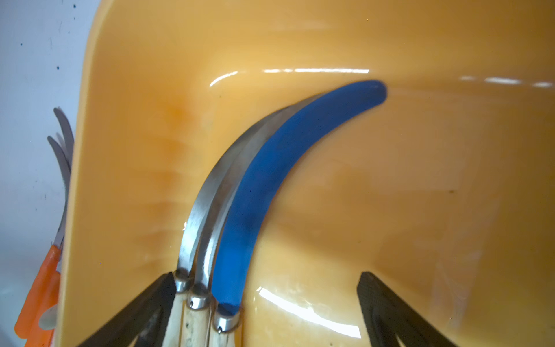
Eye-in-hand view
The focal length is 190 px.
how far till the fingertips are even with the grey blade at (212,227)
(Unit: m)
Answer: 0.044 metres
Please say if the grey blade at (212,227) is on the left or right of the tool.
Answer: left
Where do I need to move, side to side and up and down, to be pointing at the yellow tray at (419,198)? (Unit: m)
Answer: 0.077 metres right and 0.032 metres up
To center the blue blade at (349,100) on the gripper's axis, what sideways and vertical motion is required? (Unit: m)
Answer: 0.044 metres right and 0.074 metres up
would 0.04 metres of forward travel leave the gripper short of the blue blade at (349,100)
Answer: yes
